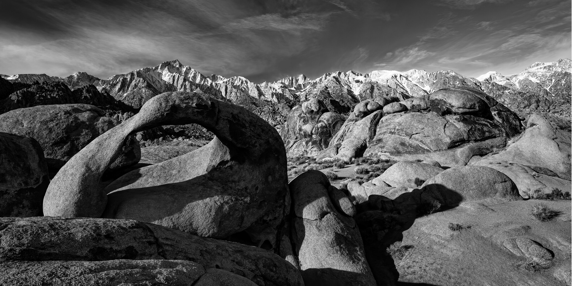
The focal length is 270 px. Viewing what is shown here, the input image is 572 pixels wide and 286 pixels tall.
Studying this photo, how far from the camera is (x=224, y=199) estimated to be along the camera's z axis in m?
8.37

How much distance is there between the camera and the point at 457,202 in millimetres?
11562

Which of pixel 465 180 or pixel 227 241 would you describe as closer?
pixel 227 241

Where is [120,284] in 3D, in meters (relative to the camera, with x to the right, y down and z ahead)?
(-1.95, 1.66, 3.15)

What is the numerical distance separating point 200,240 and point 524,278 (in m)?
8.86

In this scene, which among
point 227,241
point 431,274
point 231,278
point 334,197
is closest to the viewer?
point 231,278

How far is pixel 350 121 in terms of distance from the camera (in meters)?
37.1

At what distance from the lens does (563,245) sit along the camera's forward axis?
8.26 metres

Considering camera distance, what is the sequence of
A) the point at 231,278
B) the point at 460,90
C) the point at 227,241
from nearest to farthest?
the point at 231,278, the point at 227,241, the point at 460,90

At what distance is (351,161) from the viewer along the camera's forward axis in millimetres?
28375

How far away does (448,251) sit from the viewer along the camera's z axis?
8.95m

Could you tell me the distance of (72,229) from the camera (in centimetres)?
415

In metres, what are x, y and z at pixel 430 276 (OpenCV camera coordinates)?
(4.45, 4.09, 8.20)

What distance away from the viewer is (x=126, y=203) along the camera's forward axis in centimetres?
739

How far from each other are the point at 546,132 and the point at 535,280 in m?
15.6

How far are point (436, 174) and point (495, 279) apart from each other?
681cm

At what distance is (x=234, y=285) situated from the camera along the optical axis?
4.13m

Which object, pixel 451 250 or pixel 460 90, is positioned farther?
pixel 460 90

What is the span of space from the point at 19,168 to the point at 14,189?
568 millimetres

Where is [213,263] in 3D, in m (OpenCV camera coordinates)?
(-1.53, 2.53, 5.64)

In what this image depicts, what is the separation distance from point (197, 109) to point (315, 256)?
5916mm

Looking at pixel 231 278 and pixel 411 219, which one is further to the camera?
pixel 411 219

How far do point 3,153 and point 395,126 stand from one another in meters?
29.8
